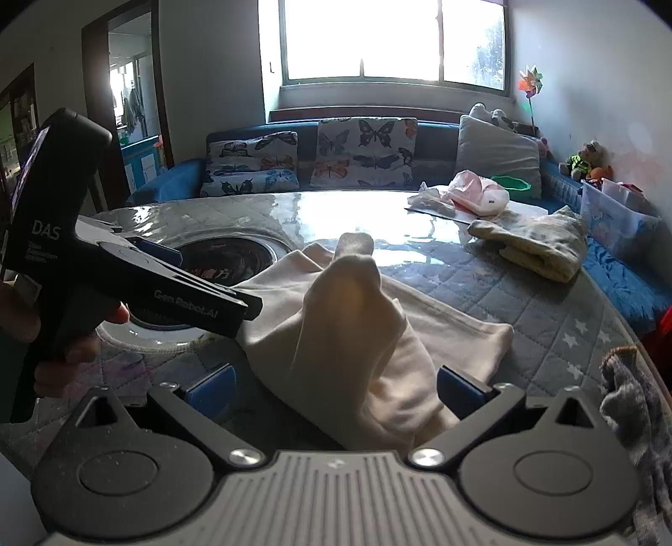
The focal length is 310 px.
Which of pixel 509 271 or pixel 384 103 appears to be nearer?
pixel 509 271

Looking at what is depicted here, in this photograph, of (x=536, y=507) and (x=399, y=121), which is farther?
(x=399, y=121)

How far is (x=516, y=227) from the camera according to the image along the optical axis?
0.46 meters

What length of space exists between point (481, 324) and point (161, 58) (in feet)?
8.41

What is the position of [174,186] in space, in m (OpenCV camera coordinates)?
(-0.905, -0.582, 1.506)

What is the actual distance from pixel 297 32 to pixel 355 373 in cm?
298.6

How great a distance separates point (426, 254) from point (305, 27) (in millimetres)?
2768

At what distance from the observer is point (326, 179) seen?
1779 millimetres

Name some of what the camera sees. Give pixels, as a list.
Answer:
- window (390, 38)

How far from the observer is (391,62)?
7.083 ft

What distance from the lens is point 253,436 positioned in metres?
0.22

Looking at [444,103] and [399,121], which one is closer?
[399,121]

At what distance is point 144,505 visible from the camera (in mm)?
36

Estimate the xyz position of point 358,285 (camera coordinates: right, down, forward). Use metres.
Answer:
(0.013, -0.003, 0.179)

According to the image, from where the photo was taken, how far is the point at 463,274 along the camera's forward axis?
1.277 feet

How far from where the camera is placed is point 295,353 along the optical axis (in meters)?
0.20

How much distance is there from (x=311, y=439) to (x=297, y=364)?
0.06m

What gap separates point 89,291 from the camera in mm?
126
